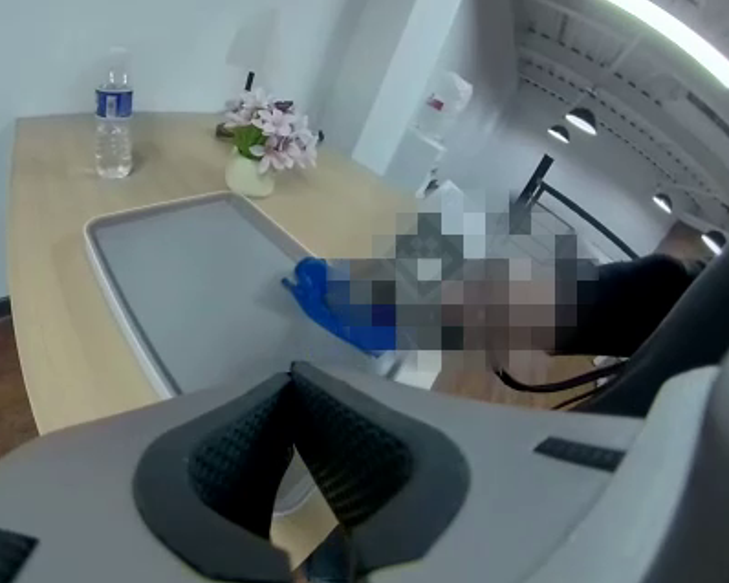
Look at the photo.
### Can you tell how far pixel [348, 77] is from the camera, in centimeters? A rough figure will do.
approximately 112 centimeters

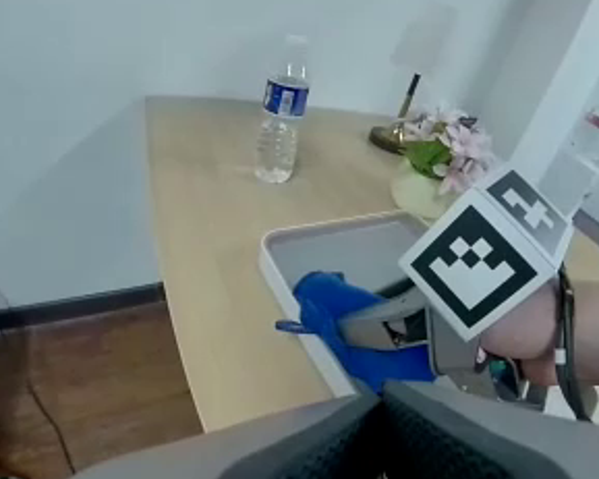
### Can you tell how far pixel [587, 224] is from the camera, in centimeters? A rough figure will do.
approximately 286 centimeters

